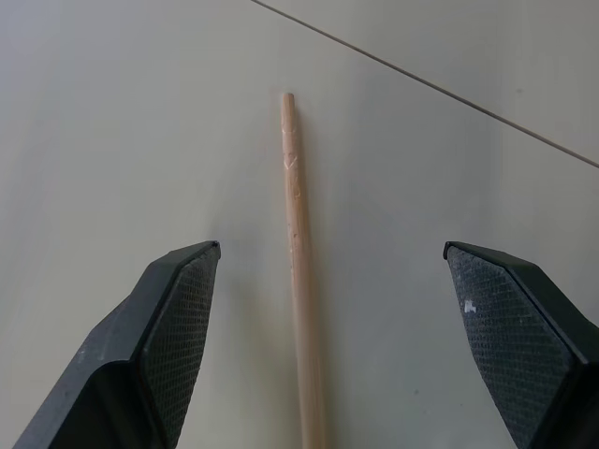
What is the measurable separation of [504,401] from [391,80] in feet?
0.363

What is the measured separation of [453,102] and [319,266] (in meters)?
0.081

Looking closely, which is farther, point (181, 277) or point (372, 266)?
point (372, 266)

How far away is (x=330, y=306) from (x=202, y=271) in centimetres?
4.1

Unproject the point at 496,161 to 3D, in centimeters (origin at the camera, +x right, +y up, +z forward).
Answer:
(7.0, 2.3, 13.2)

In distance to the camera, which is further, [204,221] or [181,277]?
[204,221]

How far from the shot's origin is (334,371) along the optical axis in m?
0.104

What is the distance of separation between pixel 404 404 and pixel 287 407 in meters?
0.033

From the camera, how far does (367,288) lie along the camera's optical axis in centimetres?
11.2

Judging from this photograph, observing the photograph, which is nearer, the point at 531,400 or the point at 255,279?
the point at 531,400

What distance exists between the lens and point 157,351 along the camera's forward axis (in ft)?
0.205

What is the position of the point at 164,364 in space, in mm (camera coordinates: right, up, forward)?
(-24, -24, 65)

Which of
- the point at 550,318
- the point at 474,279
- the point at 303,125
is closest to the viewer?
the point at 550,318

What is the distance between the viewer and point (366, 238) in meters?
0.117

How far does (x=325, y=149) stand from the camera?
0.125 metres

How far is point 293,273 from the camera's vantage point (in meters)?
0.110

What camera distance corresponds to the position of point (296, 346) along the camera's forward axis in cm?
10.5

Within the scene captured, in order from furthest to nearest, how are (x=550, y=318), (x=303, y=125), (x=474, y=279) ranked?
(x=303, y=125)
(x=474, y=279)
(x=550, y=318)

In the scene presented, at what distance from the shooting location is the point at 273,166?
0.122 metres

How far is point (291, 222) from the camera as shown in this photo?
114 mm

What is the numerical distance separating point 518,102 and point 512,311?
0.325 feet

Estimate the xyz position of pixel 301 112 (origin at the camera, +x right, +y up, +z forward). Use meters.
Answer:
(0.001, 0.039, 0.129)

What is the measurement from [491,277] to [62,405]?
0.268 ft
